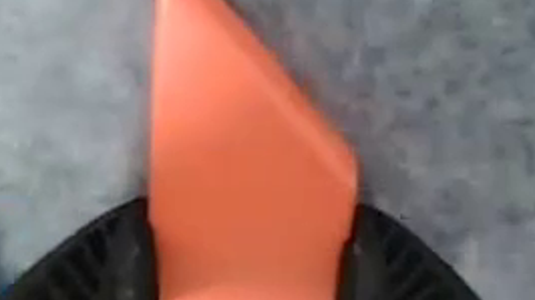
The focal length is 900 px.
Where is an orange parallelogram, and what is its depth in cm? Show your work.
Pixel: (242, 212)
Edges: (148, 203), (357, 210)
Span in the image = √((357 − 148)² + (210 − 203)²) = 209 px
True span ≈ 2.6 cm
Depth = focal length × true span / span in the image = 900 × 2.6 / 209 = 11.2 cm
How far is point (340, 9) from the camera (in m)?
0.110
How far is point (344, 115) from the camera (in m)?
0.115
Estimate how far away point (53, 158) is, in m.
0.117
